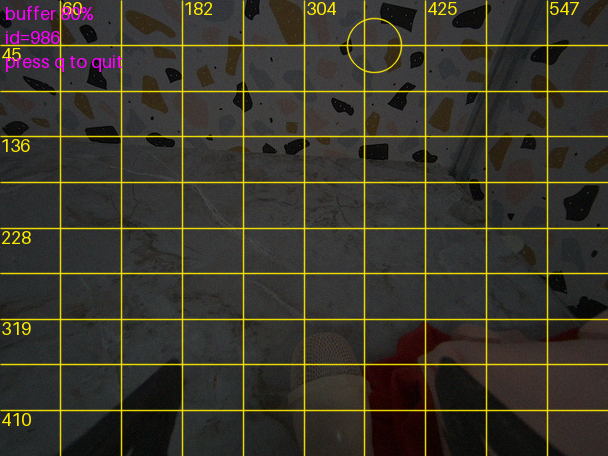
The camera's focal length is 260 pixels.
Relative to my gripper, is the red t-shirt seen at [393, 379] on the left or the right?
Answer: right
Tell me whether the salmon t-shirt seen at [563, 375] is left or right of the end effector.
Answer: right
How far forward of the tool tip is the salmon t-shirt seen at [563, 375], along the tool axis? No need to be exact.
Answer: 24 mm
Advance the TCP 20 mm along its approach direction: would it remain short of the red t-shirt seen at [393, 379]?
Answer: yes
